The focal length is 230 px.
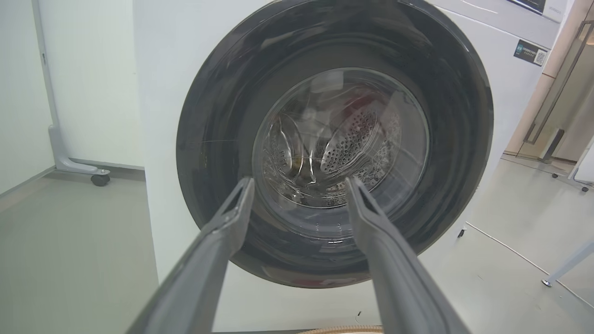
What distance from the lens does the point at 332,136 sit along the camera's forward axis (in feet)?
1.335

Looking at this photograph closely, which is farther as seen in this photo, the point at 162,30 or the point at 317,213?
the point at 317,213

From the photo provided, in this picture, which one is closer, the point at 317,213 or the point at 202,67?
the point at 202,67

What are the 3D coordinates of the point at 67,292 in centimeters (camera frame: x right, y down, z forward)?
(-55.3, 27.9, 50.6)

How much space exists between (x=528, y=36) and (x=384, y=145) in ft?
0.886

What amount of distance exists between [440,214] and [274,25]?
425 mm

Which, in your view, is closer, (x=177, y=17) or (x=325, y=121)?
(x=177, y=17)

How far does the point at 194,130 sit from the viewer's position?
31.2 cm

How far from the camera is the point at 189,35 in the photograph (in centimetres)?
27.0

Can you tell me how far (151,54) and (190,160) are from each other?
0.467 ft

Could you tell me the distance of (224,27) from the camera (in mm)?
270

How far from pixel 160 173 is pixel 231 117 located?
0.146m

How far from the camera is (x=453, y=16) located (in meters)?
0.298

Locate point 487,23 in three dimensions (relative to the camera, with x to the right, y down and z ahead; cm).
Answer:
(27.1, -21.9, 30.7)

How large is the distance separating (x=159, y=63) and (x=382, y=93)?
327 mm

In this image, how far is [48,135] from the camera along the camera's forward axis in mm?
853

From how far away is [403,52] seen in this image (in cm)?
31.5

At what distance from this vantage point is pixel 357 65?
1.092 feet

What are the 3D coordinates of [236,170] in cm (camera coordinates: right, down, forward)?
(-9.8, -0.9, 36.5)

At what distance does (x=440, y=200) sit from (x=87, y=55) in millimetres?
1171

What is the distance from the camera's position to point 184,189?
345mm
